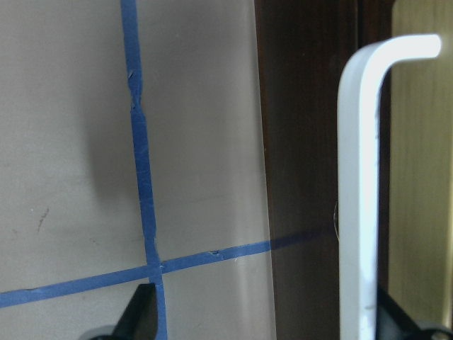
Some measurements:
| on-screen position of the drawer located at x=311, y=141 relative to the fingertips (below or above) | above |
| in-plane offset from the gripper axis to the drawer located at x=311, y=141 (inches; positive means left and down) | -1.5, -2.8 |
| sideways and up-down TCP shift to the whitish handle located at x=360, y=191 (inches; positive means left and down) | -1.5, -2.1 |
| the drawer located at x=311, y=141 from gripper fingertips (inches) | 3.7 |
